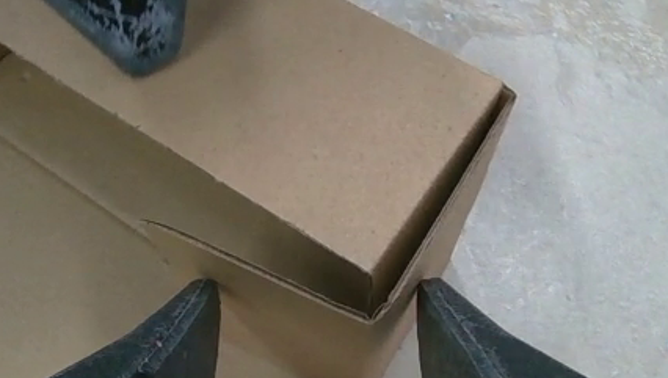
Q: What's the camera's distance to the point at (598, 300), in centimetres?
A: about 20.8 cm
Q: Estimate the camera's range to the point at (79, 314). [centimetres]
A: about 20.8 cm
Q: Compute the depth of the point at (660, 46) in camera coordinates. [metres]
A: about 0.250 m
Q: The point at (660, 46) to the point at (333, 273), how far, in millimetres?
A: about 183 mm
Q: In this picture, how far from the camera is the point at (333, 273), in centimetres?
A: about 12.9 cm
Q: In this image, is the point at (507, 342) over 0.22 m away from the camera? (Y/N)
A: N
